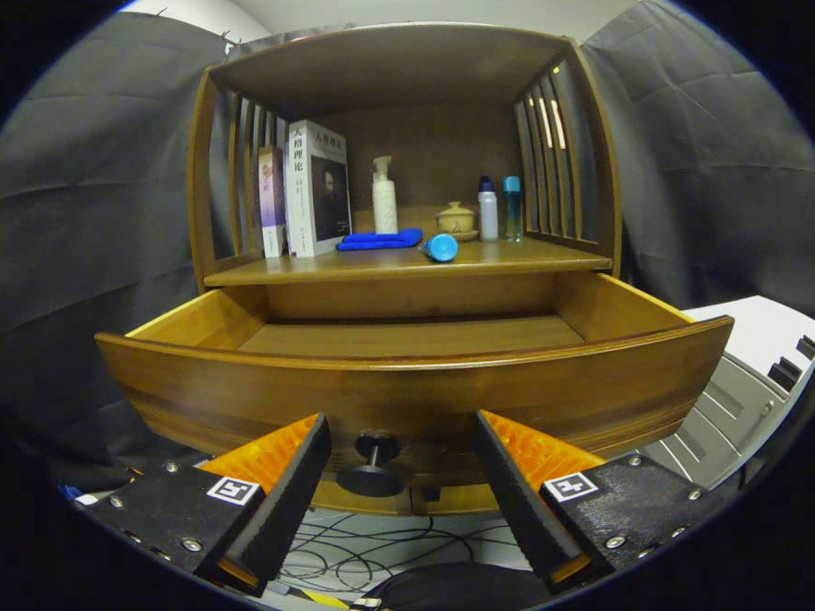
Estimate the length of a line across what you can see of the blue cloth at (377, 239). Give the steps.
True size ~ 14.8 cm
Edge pixels: (339, 243), (422, 236)
Size in pixels = sqrt((422 - 339)**2 + (243 - 236)**2) = 83 px
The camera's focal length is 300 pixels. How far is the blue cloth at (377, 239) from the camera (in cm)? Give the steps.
Depth = focal length * true size / size in pixels = 300 * 14.8 / 83 = 53.5 cm
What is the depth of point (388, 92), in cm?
49.7
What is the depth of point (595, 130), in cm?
26.8
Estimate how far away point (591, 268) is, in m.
0.333
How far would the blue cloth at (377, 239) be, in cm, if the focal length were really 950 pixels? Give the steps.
Depth = focal length * true size / size in pixels = 950 * 14.8 / 83 = 169.4 cm
